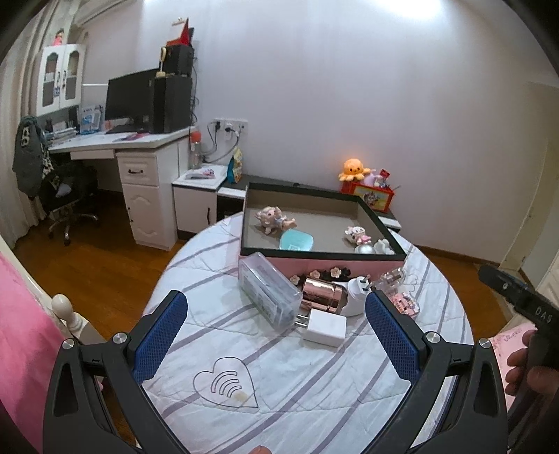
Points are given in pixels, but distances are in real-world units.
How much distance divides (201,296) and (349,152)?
1.423 metres

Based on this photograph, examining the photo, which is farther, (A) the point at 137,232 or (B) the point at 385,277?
(A) the point at 137,232

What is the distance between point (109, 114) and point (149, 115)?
60.1 cm

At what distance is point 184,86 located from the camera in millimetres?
1067

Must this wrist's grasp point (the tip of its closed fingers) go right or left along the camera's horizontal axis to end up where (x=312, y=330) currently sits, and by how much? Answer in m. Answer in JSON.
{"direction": "right", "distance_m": 0.046}

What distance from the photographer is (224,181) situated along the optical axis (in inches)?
54.09

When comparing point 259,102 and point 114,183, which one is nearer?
point 259,102

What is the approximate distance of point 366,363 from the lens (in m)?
0.214

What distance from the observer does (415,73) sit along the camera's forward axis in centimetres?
96.7

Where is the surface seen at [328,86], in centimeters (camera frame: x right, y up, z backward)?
(35.8, 93.5, -115.2)

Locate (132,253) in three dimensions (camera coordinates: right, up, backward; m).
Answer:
(-0.964, -0.161, -1.235)

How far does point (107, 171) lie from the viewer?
1.602 meters

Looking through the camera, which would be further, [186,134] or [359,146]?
[359,146]

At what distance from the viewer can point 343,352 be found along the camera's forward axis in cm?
22.9

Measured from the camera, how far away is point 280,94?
121.8 cm

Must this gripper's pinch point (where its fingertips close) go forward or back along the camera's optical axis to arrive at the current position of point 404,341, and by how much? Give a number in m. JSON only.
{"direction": "back", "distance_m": 0.067}

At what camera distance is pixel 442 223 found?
61.42 inches

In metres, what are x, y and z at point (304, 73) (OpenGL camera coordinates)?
(0.197, 1.013, -1.120)

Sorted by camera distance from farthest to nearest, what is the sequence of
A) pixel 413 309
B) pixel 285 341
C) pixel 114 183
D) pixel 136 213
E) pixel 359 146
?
1. pixel 114 183
2. pixel 359 146
3. pixel 136 213
4. pixel 413 309
5. pixel 285 341

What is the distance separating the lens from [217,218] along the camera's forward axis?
1.341 metres

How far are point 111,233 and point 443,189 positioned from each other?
8.996 ft

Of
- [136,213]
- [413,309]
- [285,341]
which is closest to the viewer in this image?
[285,341]

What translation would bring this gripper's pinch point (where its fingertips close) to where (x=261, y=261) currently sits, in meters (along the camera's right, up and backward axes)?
(-0.016, -0.005, -0.140)

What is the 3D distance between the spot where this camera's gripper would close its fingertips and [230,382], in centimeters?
14.3

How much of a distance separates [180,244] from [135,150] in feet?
2.337

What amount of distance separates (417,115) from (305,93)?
835mm

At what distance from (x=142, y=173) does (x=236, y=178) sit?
2.000 feet
